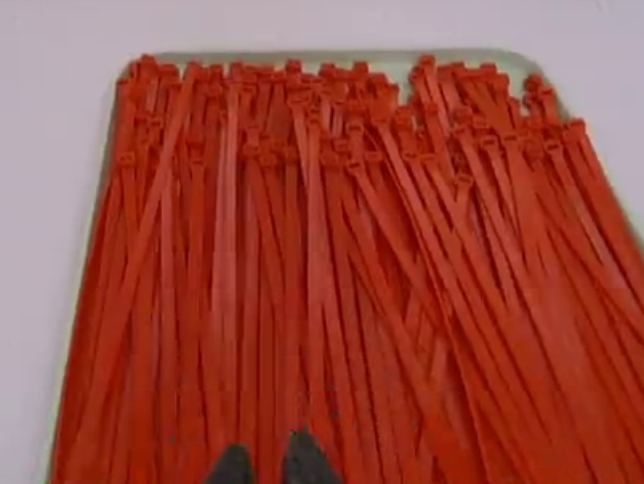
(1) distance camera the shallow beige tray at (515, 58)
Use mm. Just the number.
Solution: 409
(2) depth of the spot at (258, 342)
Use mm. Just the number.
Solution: 253
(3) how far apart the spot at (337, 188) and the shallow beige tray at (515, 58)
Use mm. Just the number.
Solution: 179
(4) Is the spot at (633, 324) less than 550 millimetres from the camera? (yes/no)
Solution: Yes
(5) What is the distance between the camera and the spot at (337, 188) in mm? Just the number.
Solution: 306
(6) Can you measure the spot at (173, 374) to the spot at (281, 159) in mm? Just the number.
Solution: 133
